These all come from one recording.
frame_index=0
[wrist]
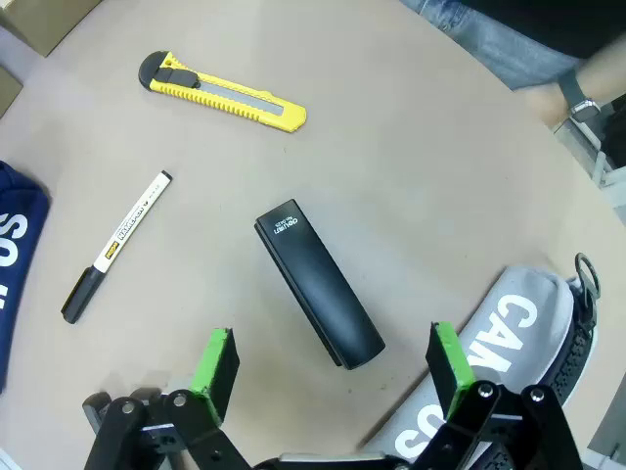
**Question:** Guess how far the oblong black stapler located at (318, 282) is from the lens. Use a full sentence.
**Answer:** The camera sees the oblong black stapler located at (318, 282) at a depth of 0.218 m.

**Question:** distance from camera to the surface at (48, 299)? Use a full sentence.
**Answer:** Along the camera's viewing axis, the surface at (48, 299) is 0.223 m out.

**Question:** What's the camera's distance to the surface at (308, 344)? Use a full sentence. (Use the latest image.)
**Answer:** The z-distance from the camera to the surface at (308, 344) is 0.247 m.

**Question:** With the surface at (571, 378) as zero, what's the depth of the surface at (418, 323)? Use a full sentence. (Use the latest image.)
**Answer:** From the camera, the surface at (418, 323) is more distant than the surface at (571, 378) by 0.073 m.

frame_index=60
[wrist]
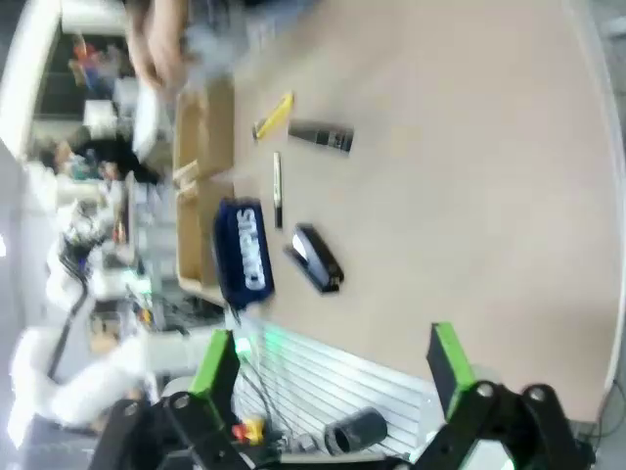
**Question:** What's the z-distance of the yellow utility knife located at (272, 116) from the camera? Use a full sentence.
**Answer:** The depth at the yellow utility knife located at (272, 116) is 0.634 m.

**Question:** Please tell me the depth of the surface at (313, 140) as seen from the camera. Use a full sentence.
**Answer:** The camera is separated from the surface at (313, 140) by 0.523 m.

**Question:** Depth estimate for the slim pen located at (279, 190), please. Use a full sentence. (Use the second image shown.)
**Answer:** The depth of the slim pen located at (279, 190) is 0.625 m.

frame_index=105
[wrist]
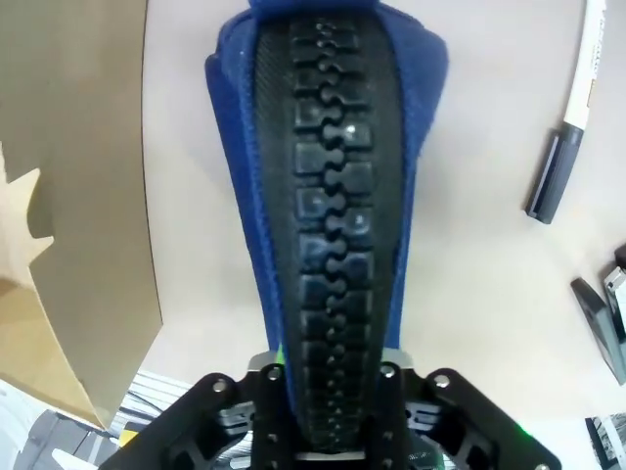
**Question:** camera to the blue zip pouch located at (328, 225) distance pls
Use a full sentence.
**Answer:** The distance between the camera and the blue zip pouch located at (328, 225) comes out to 0.063 m.

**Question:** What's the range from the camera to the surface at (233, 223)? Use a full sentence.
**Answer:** The distance from the camera to the surface at (233, 223) is 0.173 m.

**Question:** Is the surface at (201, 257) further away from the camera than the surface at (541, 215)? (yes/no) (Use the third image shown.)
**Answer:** Yes

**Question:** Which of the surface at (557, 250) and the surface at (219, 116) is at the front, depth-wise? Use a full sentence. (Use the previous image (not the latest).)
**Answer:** When the surface at (557, 250) and the surface at (219, 116) are compared by distance to the camera, the closer is the surface at (557, 250).

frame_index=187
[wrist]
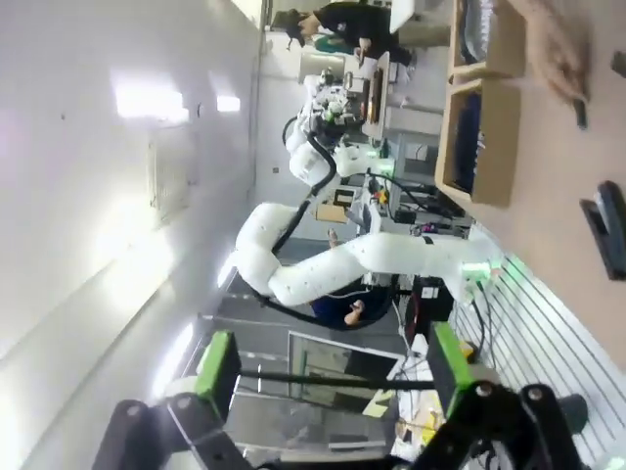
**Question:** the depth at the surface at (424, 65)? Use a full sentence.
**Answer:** The surface at (424, 65) appears at a camera distance of 3.847 m.

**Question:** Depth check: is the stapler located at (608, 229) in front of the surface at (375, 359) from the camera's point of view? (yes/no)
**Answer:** Yes

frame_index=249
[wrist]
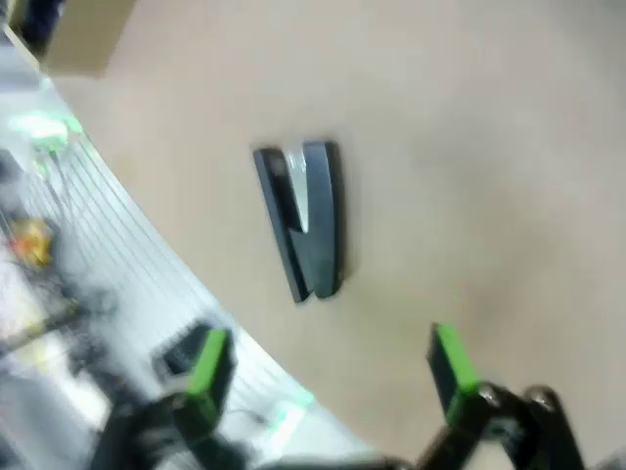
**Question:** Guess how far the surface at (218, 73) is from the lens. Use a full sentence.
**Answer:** The distance between the lens and the surface at (218, 73) is 0.272 m.

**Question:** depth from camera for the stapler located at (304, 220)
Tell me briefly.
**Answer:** The depth of the stapler located at (304, 220) is 0.253 m.

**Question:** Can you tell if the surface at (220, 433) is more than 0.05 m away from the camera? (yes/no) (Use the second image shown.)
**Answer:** Yes

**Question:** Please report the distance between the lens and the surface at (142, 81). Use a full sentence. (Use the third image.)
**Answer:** From the lens, the surface at (142, 81) is about 0.140 m away.

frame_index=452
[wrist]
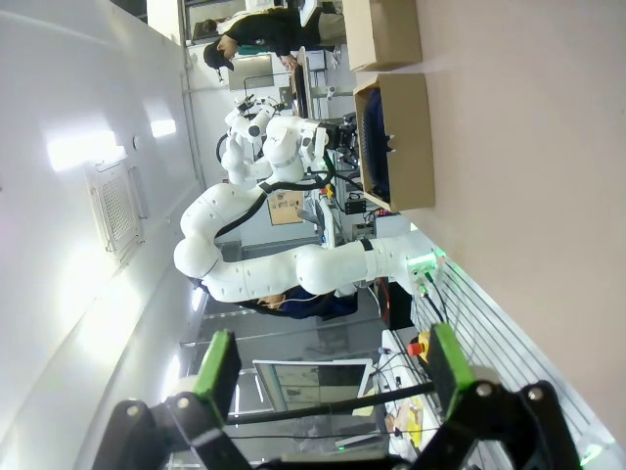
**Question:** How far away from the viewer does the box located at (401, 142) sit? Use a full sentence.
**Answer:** Relative to the camera, the box located at (401, 142) sits at a depth of 0.582 m.

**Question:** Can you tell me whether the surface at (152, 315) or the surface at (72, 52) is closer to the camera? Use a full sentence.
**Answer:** For the surface at (152, 315) versus the surface at (72, 52), closer to the camera is the surface at (72, 52).

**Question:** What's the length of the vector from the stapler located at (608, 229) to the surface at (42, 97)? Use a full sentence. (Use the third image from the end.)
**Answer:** The stapler located at (608, 229) and the surface at (42, 97) sit about 2.039 m from each other.

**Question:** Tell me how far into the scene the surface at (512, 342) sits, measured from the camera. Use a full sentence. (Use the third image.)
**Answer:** The camera is separated from the surface at (512, 342) by 0.200 m.

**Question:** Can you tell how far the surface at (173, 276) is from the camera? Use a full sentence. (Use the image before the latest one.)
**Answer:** The range from the camera to the surface at (173, 276) is 0.548 m.

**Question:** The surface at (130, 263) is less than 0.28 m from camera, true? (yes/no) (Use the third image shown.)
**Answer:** Yes

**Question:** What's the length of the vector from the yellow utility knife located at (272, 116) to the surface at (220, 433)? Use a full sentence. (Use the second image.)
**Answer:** The segment joining the yellow utility knife located at (272, 116) and the surface at (220, 433) has a length of 0.622 m.

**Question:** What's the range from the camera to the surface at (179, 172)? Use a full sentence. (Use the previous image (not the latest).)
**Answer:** The picture puts the surface at (179, 172) at a depth of 0.312 m.

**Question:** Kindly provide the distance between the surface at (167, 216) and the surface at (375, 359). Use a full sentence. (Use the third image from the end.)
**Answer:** distance from the surface at (167, 216) to the surface at (375, 359) is roughly 2.434 m

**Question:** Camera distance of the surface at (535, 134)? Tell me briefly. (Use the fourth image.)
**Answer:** The surface at (535, 134) sits 0.514 m from the camera.

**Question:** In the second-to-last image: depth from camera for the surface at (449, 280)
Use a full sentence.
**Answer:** Relative to the camera, the surface at (449, 280) sits at a depth of 0.248 m.

